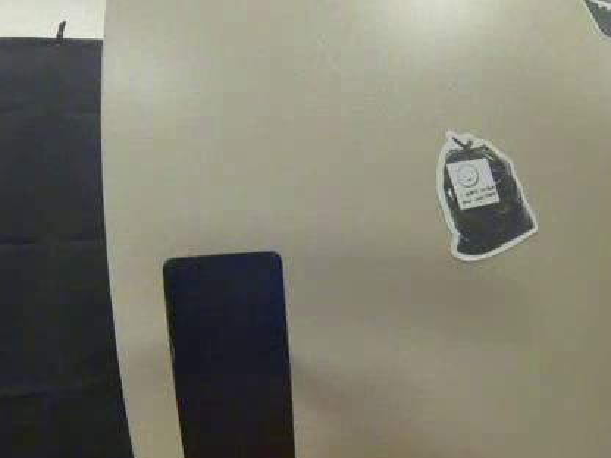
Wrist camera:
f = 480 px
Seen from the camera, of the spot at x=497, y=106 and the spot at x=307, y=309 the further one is the spot at x=497, y=106.
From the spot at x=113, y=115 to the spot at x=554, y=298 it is 16.3 centimetres.
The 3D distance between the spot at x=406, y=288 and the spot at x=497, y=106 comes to 8.5 centimetres.
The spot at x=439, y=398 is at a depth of 14.4 centimetres.
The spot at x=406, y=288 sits 14.8 centimetres from the camera.
